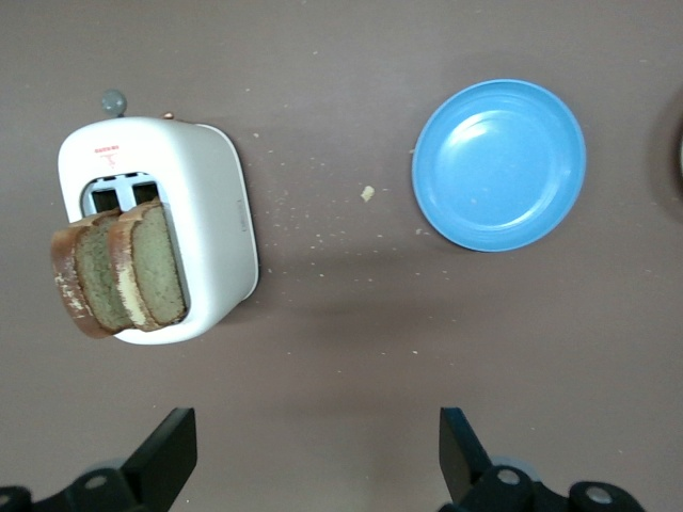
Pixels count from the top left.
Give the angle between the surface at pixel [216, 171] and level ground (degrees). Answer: 90
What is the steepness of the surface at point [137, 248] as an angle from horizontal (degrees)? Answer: 84
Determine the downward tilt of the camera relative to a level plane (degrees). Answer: 77
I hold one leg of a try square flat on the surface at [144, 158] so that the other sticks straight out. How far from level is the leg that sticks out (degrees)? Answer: 87
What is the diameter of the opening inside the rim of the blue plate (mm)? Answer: 187
